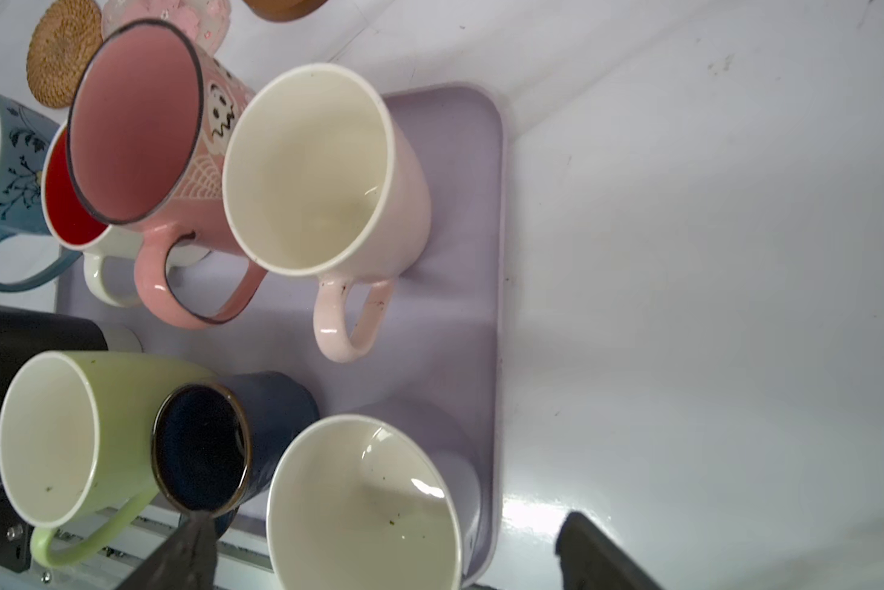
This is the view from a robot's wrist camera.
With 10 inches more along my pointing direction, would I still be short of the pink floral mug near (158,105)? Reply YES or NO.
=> NO.
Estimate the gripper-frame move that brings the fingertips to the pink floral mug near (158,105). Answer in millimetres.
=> Left 110 millimetres, up 79 millimetres, forward 165 millimetres.
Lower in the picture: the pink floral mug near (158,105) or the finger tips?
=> The finger tips.
